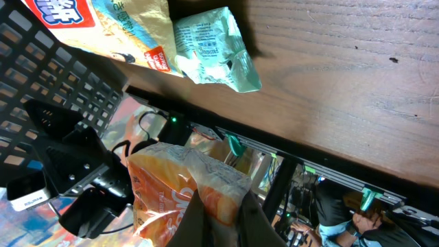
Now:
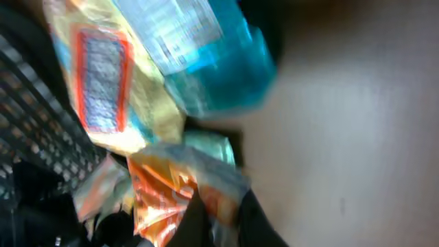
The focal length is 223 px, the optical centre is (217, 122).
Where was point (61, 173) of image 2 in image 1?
[82, 114]
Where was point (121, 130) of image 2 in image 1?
[90, 21]
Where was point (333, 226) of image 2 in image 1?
[377, 104]
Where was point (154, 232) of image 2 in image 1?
moved
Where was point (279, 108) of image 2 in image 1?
out of view
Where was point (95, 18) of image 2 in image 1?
out of view
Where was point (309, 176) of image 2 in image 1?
[345, 33]
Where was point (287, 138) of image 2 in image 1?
out of view
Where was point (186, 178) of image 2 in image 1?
moved
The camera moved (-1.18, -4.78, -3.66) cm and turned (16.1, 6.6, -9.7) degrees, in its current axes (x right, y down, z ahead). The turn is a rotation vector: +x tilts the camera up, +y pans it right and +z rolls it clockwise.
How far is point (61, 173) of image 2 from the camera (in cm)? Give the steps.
Match in image 1: (82, 114)
Lens distortion: small
Without the rotation = (82, 114) rotated by (-16.1, -6.6, 9.7) degrees = (40, 152)
Parallax in x = 40 - 61 = -21 px
Pixels from centre = 40 - 217 = -177 px
Depth = (focal length × move right - pixels from centre × move ahead) / parallax = (223 × (-1.18) - (-177) × (-3.66)) / (-21) = (-263.14 - 647.82) / (-21) = -910.96 / (-21) = 43.4 cm
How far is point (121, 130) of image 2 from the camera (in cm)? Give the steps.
Match in image 1: (90, 21)
Lens distortion: small
Without the rotation = (90, 21) rotated by (-16.1, -6.6, 9.7) degrees = (82, 64)
Parallax in y = 64 - 130 = -66 px
Pixels from centre = 64 - 122 = -58 px
Depth = (focal length × move down - pixels from centre × move ahead) / parallax = (223 × (-4.78) - (-58) × (-3.66)) / (-66) = (-1065.94 - 212.28) / (-66) = -1278.22 / (-66) = 19.4 cm
